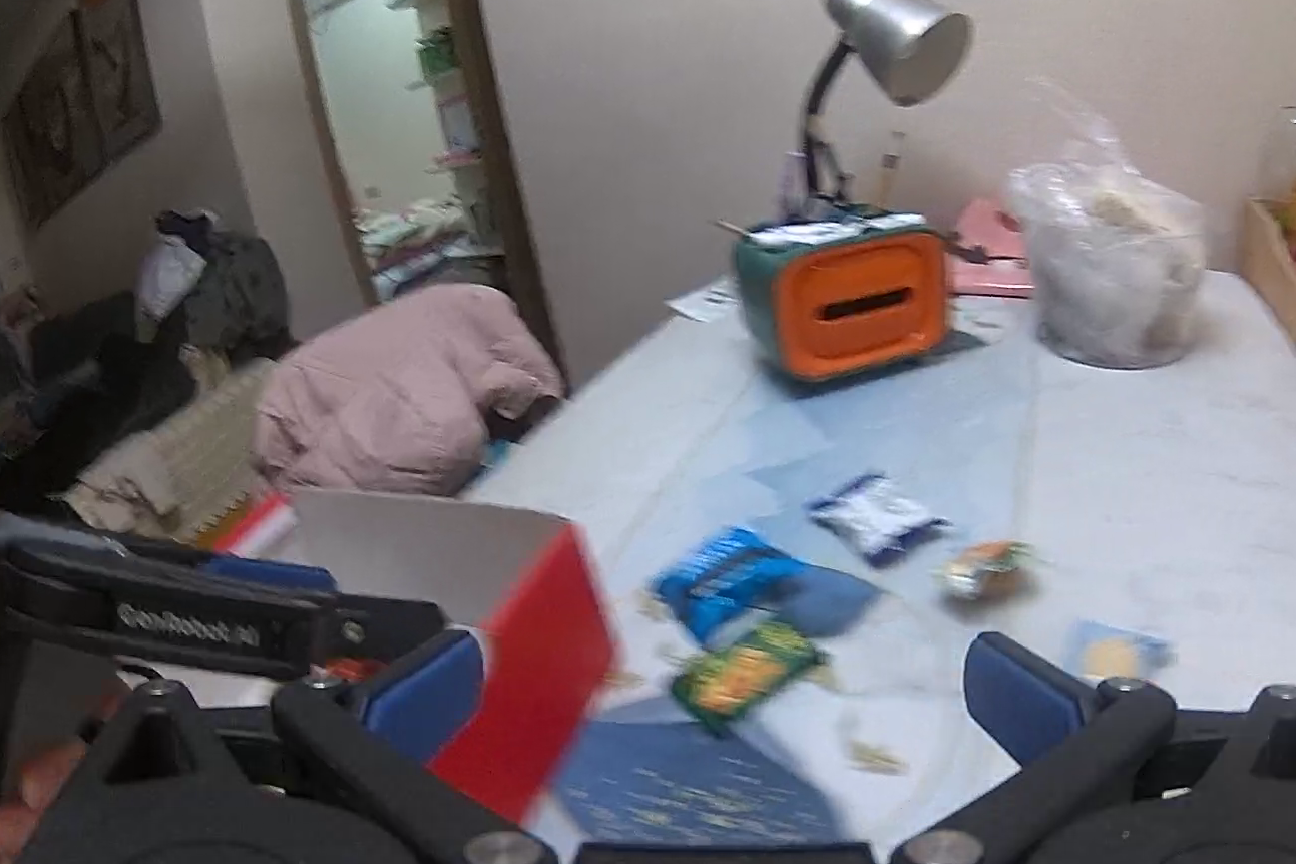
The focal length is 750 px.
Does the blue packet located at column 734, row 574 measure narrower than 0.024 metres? nope
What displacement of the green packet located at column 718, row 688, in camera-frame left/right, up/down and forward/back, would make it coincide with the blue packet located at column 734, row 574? 0.009 metres to the right, then 0.058 metres up, then 0.056 metres forward
